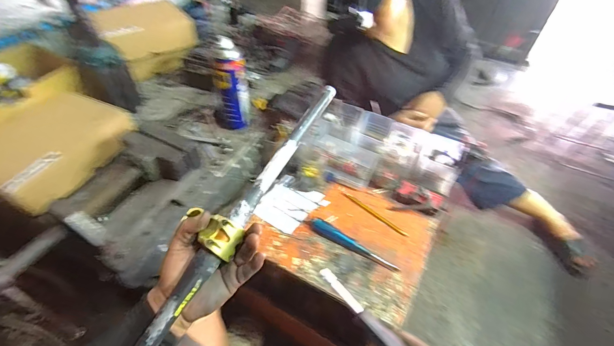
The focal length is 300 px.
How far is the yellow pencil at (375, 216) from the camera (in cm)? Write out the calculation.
Opposite edges: (341, 191), (407, 236)
Real size across the view ≈ 18.7 cm
Size in the image = √((407 − 341)² + (236 − 191)²) = 80 px
Distance = focal length × real size ÷ size in the image = 300 × 18.7 ÷ 80 = 70.1 cm
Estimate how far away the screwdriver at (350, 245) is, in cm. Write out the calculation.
Opposite edges: (309, 223), (399, 268)
Real size across the view ≈ 21.4 cm
Size in the image = √((399 − 309)² + (268 − 223)²) = 101 px
Distance = focal length × real size ÷ size in the image = 300 × 21.4 ÷ 101 = 63.6 cm
